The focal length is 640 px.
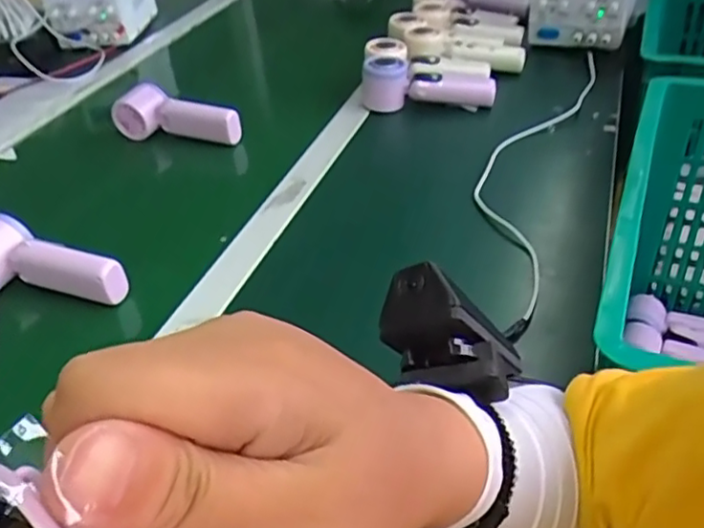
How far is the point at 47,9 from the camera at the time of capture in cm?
110.2

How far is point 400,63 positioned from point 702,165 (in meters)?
0.384

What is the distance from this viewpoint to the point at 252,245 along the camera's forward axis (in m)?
0.679

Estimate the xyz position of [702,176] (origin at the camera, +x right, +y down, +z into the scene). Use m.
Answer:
(0.402, -0.100, 0.733)

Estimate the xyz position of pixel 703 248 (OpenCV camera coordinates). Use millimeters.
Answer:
(441, -20, 802)

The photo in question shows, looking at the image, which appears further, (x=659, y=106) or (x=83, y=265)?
(x=659, y=106)

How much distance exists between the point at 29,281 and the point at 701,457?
55.6 centimetres

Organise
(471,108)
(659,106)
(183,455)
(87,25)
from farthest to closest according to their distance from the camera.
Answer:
(87,25) → (471,108) → (659,106) → (183,455)

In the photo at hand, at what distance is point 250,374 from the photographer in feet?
0.442

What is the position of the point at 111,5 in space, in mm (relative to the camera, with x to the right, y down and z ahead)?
(-416, -448, 1106)

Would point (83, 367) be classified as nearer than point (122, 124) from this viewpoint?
Yes

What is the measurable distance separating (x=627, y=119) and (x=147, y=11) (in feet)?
2.989

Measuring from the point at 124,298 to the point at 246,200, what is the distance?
13.40 inches

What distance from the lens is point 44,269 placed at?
56.3 cm

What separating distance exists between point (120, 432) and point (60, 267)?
48.8 cm

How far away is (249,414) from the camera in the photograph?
0.132m

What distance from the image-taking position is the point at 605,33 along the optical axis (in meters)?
0.862

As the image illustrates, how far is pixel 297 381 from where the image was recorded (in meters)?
0.138

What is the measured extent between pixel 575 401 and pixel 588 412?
11 mm

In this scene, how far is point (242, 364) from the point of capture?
135 millimetres

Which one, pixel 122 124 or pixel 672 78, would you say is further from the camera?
pixel 122 124

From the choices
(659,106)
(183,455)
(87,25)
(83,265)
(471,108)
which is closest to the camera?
(183,455)

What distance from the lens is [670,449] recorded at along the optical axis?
9.32 inches
